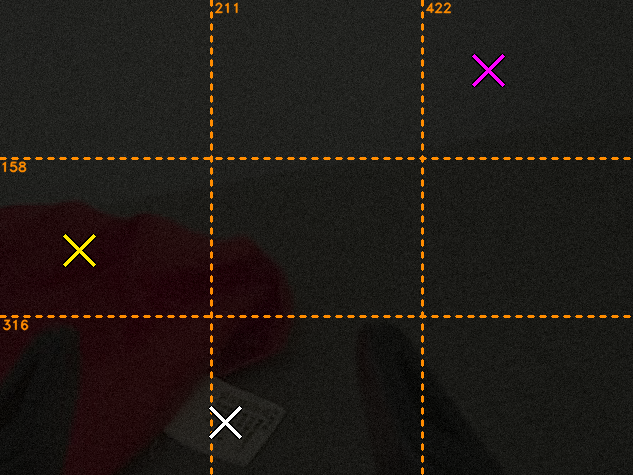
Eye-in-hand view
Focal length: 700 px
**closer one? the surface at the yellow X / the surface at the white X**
The surface at the white X.

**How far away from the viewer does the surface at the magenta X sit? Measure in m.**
0.542 m.

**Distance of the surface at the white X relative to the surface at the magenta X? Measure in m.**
0.404 m.

